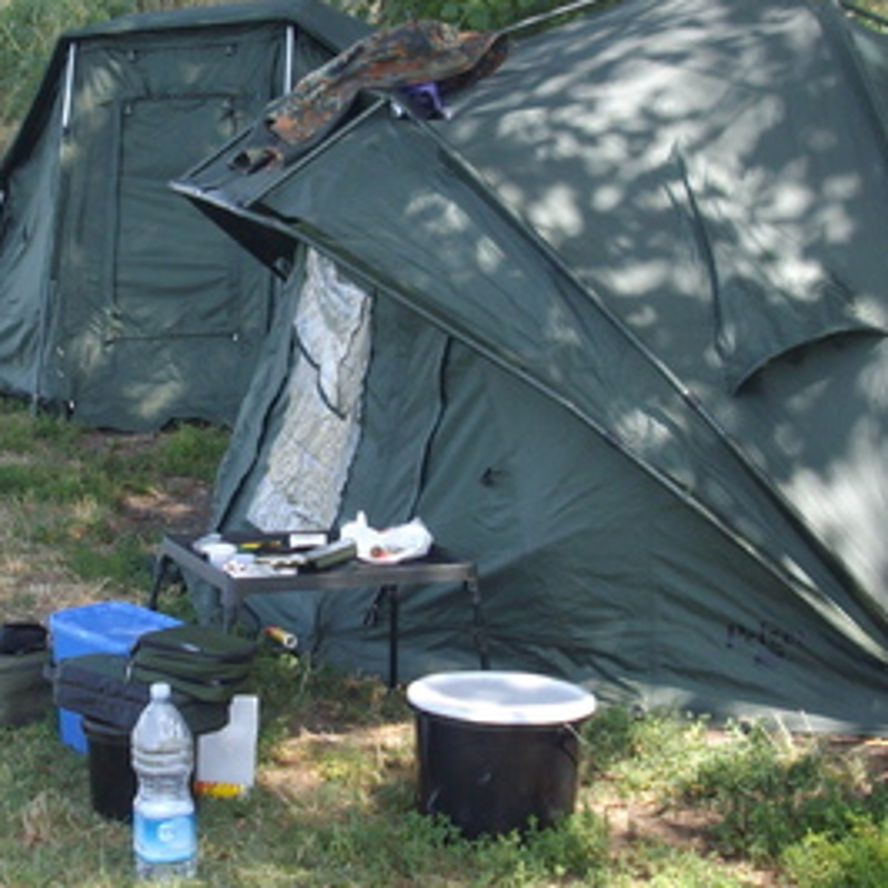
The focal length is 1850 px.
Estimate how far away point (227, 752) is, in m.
4.758
